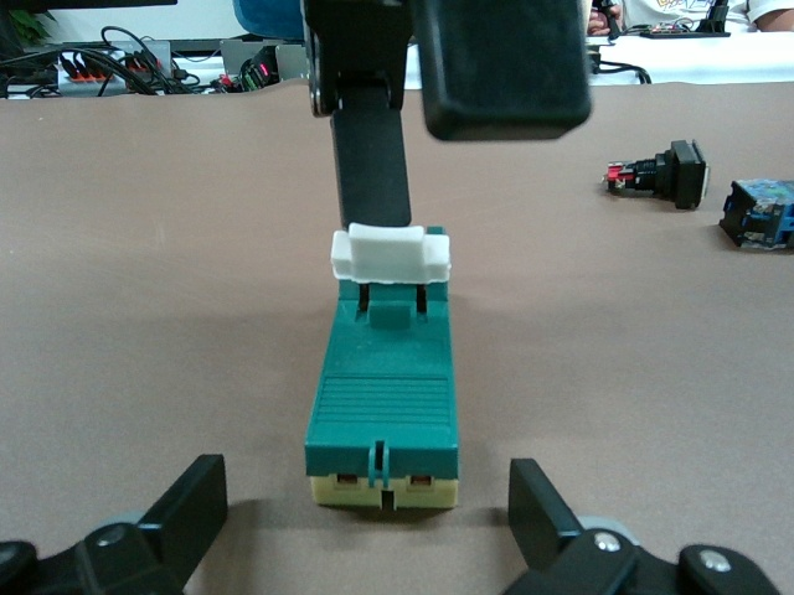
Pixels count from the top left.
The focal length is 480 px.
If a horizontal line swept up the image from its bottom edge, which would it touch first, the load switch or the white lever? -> the load switch
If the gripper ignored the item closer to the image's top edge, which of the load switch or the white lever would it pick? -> the load switch
